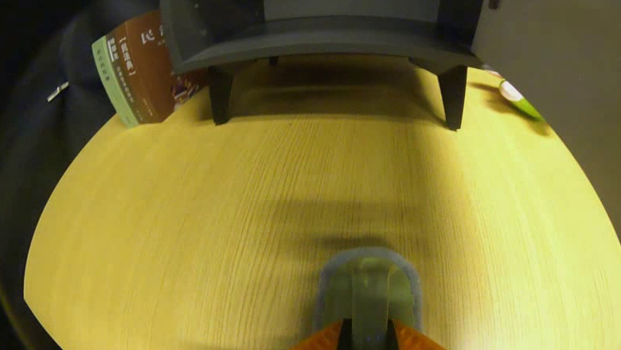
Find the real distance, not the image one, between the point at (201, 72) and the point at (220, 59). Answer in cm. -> 13.1
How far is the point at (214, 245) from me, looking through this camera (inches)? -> 5.1
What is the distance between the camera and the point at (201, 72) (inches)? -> 9.8
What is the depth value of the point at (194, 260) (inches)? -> 4.9
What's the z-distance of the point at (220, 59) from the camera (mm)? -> 146
